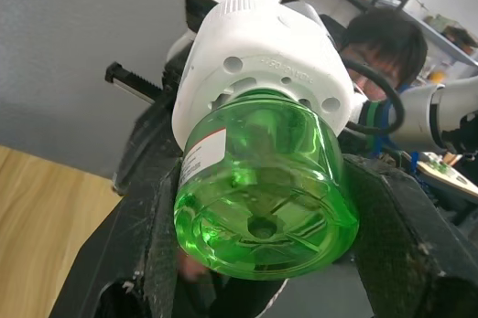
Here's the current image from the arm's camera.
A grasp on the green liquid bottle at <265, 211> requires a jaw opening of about 0.039 m.
